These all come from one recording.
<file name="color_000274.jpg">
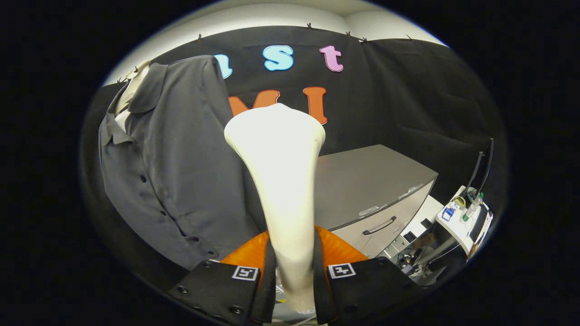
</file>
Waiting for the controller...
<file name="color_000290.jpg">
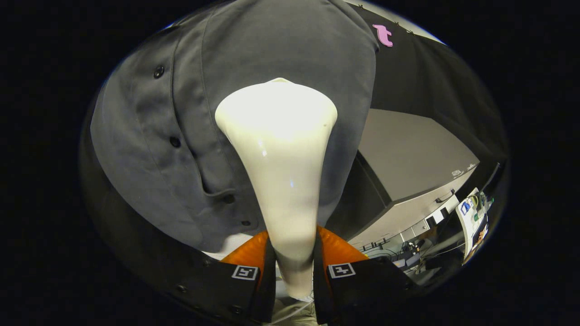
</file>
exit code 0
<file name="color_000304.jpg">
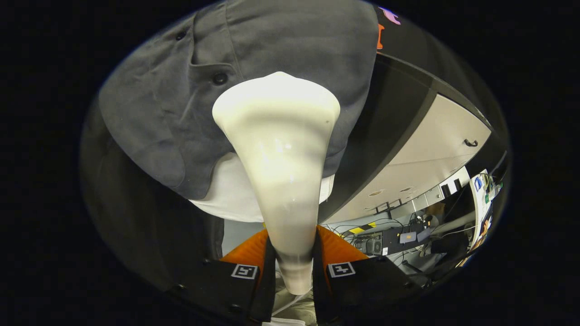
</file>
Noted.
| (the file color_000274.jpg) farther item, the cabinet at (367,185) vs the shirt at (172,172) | cabinet |
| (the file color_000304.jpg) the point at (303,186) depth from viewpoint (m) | 0.109 |
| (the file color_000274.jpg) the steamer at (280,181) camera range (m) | 0.105 |
